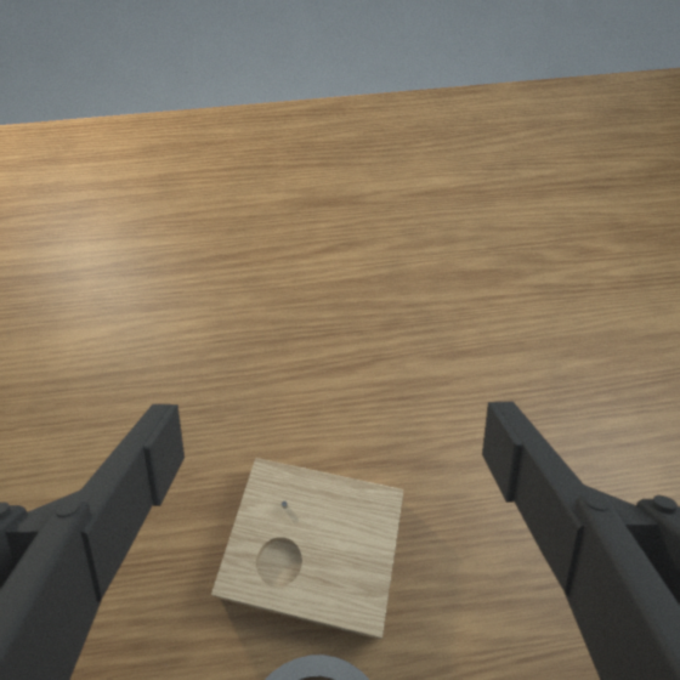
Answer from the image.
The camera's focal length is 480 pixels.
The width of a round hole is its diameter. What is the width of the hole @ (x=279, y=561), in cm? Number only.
3
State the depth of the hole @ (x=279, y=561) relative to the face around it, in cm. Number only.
1
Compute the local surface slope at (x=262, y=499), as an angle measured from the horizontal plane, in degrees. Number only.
0
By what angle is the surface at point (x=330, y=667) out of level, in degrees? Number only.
0
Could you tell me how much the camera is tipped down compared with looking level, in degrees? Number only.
57
